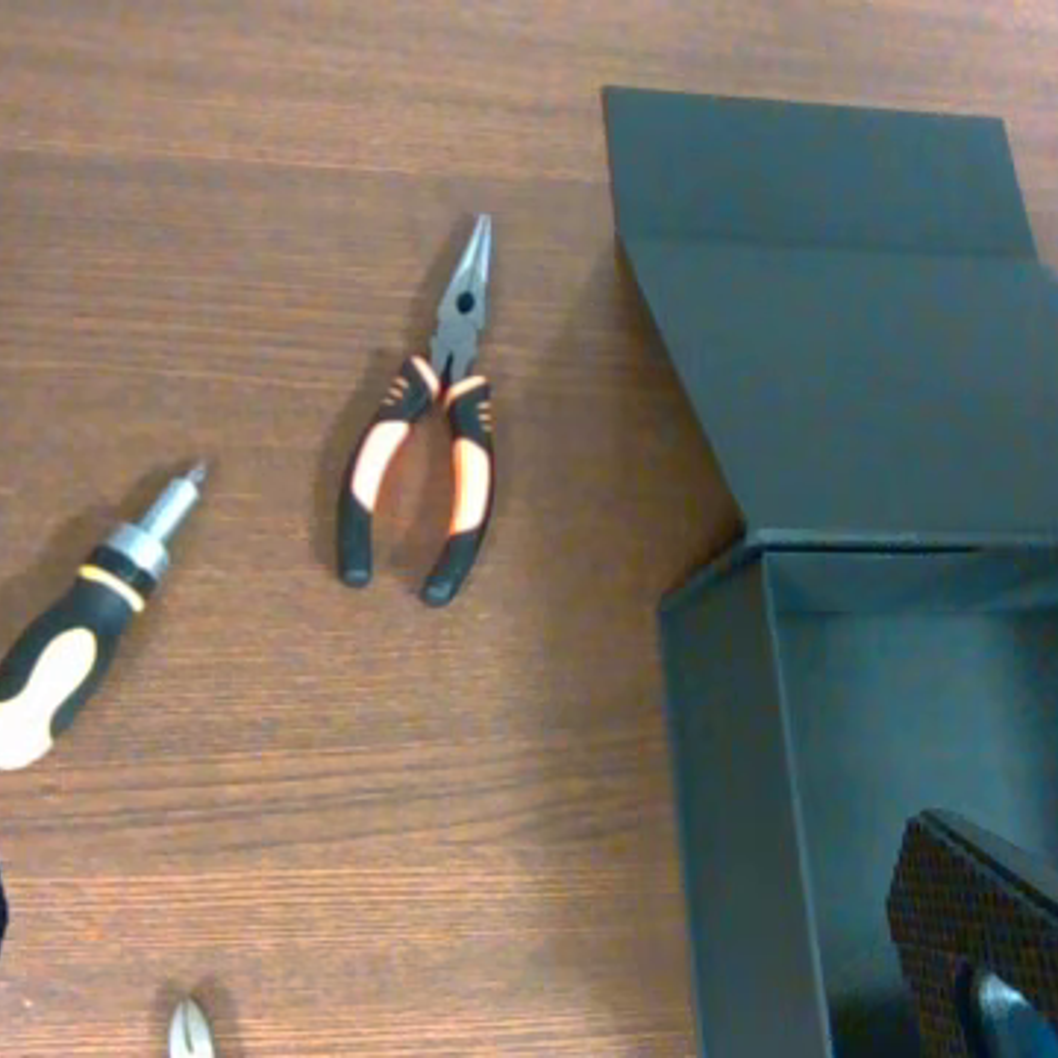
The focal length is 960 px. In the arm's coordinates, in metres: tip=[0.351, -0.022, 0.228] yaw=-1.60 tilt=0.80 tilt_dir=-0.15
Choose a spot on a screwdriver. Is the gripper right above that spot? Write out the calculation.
Screwdriver: pixel (54, 665)
Spot straight below the gripper: (356, 864)
Error right in the picture ≈ -0.098 m
Error up in the picture ≈ 0.057 m
Picture right, in the arm's axes = (cos(yaw), sin(yaw)) = (cos(-1.60), sin(-1.60)) = (-0.029, -1.000)
Picture up, in the arm's axes = (-sin(yaw), cos(yaw)) = (1.000, -0.029)
Move = error right * picture right + error up * picture up = -0.098 * (-0.029, -1.000) + 0.057 * (1.000, -0.029) = (0.060, 0.096) m
Target = tip + move = (0.351, -0.022) + (0.060, 0.096) = (0.411, 0.074) m
Length of the move = sqrt(0.060^2 + 0.096^2) = 0.113 m
Lined up (within 0.02 m)? 0.113 >= 0.02, so no
